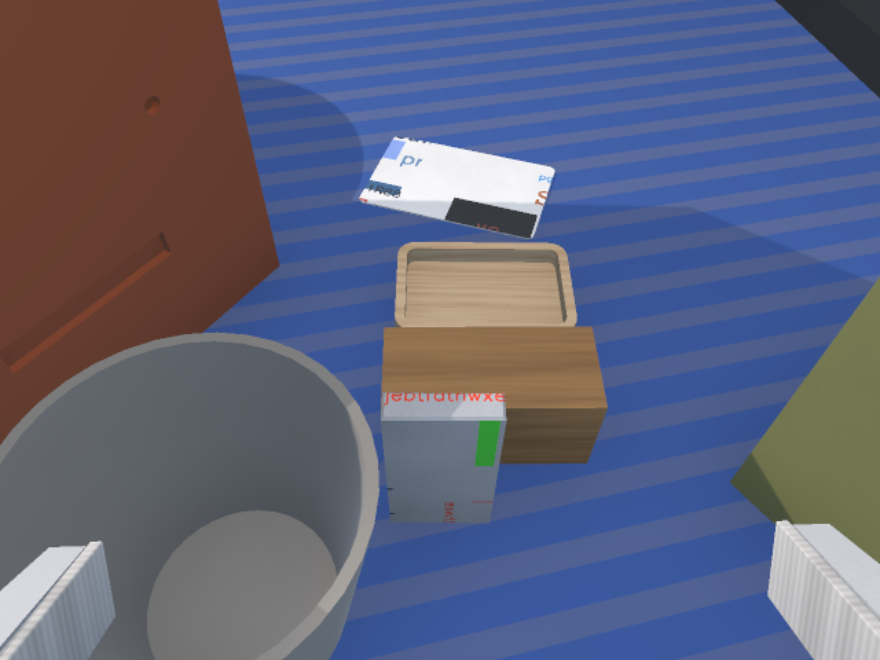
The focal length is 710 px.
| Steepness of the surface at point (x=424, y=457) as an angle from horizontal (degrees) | 90 |
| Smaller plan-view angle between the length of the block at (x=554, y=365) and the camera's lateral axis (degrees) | 1 |
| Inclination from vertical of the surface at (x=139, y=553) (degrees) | 10 |
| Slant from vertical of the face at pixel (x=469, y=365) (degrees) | 90 |
